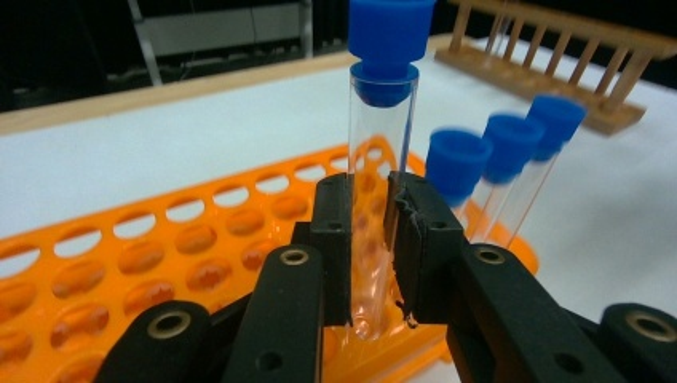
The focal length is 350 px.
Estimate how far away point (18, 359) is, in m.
0.115
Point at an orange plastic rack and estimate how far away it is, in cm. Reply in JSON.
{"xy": [178, 246], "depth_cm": 15.1}
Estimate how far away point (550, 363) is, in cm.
4.6
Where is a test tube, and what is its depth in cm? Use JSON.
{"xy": [556, 110], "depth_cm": 11.1}
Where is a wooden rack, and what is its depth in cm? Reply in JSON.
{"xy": [641, 47], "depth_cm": 30.5}
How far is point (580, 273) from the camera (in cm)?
20.9
